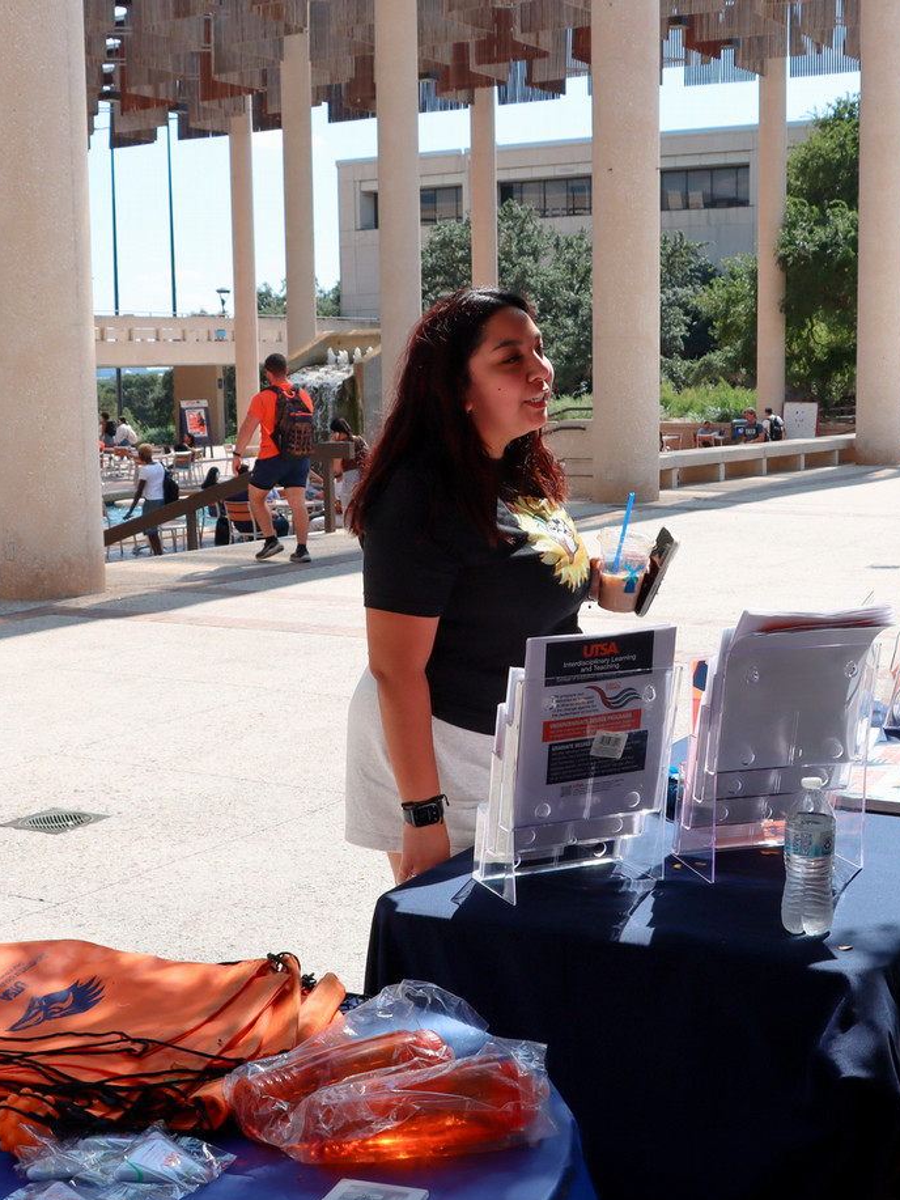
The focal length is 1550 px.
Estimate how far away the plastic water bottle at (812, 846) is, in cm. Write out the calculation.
Opposite edges: (812, 776), (808, 935)
True size ≈ 26.5 cm
Size in the image = √((812 − 808)² + (935 − 776)²) = 159 px
Depth = focal length × true size ÷ size in the image = 1550 × 26.5 ÷ 159 = 258.3 cm
